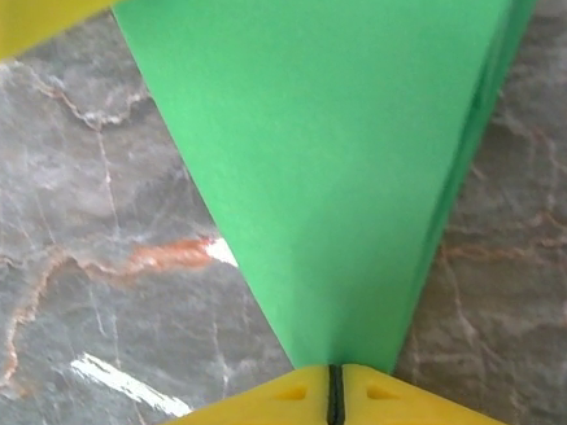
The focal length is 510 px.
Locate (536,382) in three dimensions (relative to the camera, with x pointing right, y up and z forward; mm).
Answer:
(41, -28, 79)

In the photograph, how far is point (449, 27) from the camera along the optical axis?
2.77 inches

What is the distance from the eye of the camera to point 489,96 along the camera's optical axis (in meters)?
0.07

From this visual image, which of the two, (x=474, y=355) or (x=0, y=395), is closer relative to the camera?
(x=474, y=355)

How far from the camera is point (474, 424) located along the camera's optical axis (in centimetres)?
6.7

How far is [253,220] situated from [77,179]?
0.04 meters

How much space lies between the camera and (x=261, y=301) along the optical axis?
0.10 m

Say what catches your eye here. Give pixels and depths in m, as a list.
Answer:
- paper (334,126): 0.081 m

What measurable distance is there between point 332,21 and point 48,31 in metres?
0.04

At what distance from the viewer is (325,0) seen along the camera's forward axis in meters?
0.08

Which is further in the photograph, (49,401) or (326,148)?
(49,401)

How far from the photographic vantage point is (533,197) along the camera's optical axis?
0.07 metres

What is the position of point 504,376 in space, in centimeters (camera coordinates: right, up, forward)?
(3.6, -2.7, 8.1)

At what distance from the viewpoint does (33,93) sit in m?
0.11

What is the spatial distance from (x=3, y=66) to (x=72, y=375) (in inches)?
2.80

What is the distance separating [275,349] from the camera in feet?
0.33

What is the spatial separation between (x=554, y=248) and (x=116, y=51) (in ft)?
0.28

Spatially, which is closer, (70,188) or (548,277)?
(548,277)
